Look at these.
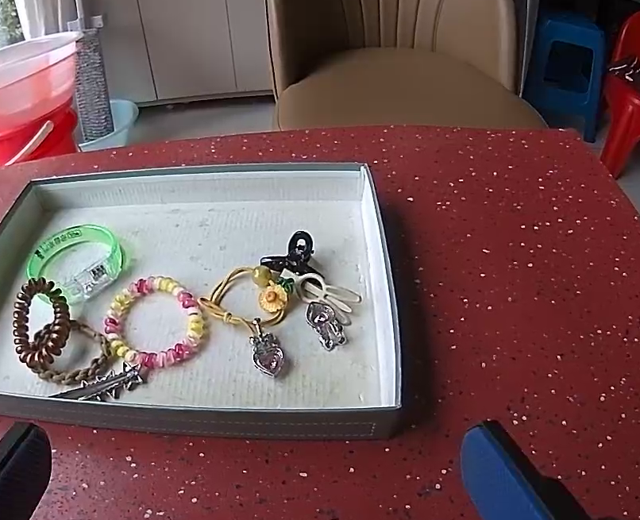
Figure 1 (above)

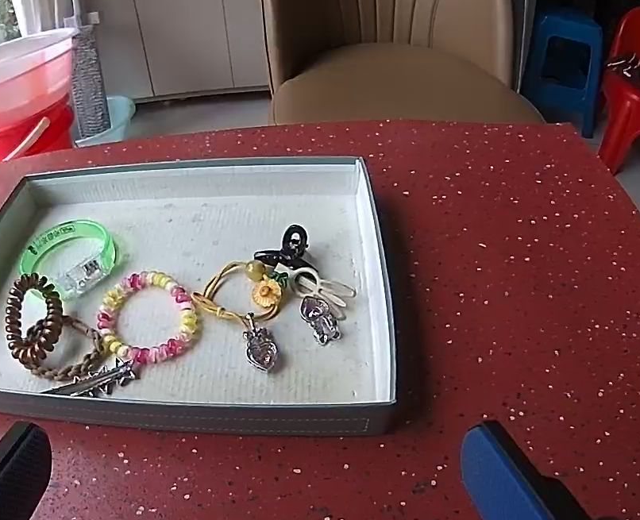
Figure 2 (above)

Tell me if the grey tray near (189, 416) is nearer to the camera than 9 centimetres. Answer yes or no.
No
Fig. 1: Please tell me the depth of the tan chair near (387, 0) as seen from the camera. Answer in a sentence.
Along the camera's viewing axis, the tan chair near (387, 0) is 97.3 centimetres out.
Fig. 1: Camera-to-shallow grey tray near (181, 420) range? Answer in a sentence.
The shallow grey tray near (181, 420) appears at a camera distance of 23.2 centimetres.
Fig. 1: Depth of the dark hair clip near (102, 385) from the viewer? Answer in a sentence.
The distance from the camera to the dark hair clip near (102, 385) is 25.7 centimetres.
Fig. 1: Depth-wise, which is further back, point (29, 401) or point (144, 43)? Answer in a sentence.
Measured from the camera, the farther of point (29, 401) and point (144, 43) is point (144, 43).
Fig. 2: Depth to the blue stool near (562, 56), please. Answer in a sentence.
The blue stool near (562, 56) sits 151.1 centimetres from the camera.
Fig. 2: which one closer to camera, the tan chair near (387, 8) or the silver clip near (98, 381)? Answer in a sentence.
Of the tan chair near (387, 8) and the silver clip near (98, 381), the shallower in depth is the silver clip.
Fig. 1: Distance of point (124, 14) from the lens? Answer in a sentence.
Seen from the camera, point (124, 14) lies at a depth of 139.1 centimetres.
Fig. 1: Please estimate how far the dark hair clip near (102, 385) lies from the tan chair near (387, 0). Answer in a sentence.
Between the dark hair clip near (102, 385) and the tan chair near (387, 0), the distance is 100.9 centimetres.
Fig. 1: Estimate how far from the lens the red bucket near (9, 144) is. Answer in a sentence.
By my estimate, the red bucket near (9, 144) is 96.3 centimetres from the camera.
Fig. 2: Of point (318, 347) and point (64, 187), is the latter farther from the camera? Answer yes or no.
Yes
